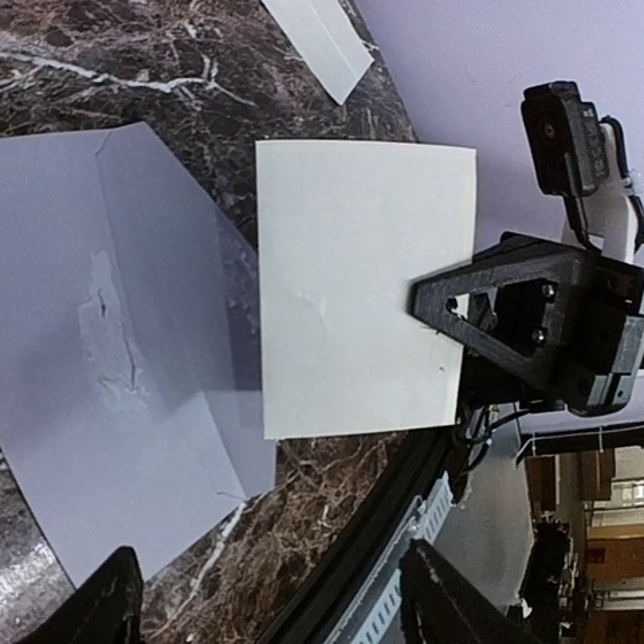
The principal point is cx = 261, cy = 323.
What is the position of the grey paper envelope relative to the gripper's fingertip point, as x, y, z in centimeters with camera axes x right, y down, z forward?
(-7.9, -7.4, 11.6)
